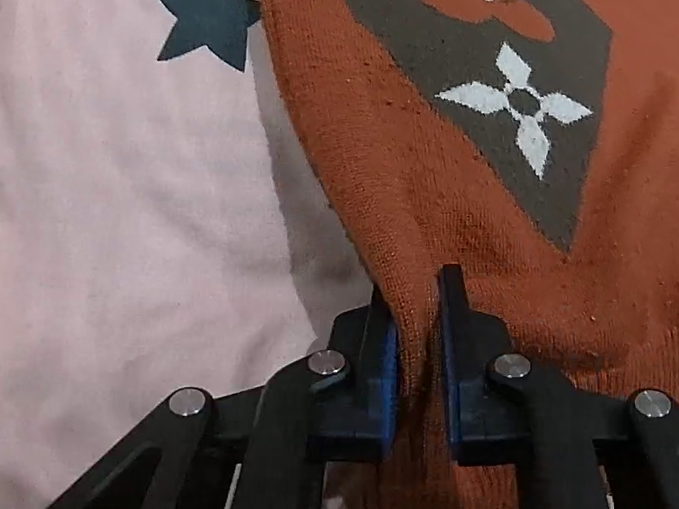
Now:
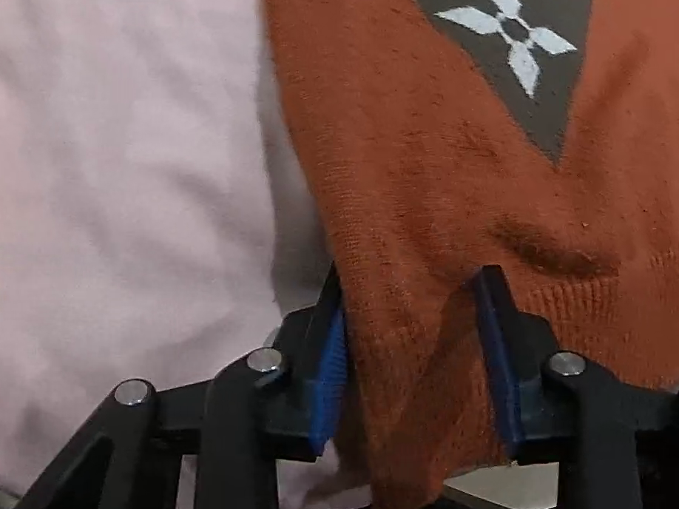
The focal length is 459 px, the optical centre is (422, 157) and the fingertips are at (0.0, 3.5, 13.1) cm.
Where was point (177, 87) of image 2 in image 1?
[164, 210]
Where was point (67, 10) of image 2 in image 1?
[50, 120]
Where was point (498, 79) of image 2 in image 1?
[504, 165]
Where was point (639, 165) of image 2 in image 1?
[656, 235]
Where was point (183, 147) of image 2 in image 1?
[177, 274]
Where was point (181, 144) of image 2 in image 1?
[174, 272]
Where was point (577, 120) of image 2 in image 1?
[590, 198]
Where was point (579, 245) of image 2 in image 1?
[584, 342]
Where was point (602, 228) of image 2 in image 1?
[611, 319]
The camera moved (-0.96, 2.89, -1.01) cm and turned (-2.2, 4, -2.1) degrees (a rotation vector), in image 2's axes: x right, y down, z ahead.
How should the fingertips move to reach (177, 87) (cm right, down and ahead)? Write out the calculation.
In image 1: (164, 210)
Lens distortion: too large to triangulate
Depth by eye ≈ 12.4 cm
Right of the camera ≈ -7.5 cm
Down from the camera ≈ -2.1 cm
Offset = (right, down, depth) - fingertips = (-7.5, -2.1, 12.4) - (0.0, 3.5, 13.1) = (-7.5, -5.6, -0.7) cm
Is that point where the fingertips would close? no
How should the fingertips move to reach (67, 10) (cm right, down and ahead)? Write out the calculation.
In image 1: (50, 120)
Lens distortion: too large to triangulate
Depth by eye ≈ 11.2 cm
Right of the camera ≈ -11.7 cm
Down from the camera ≈ -4.8 cm
Offset = (right, down, depth) - fingertips = (-11.7, -4.8, 11.2) - (0.0, 3.5, 13.1) = (-11.7, -8.3, -1.9) cm
Is that point where the fingertips would close? no
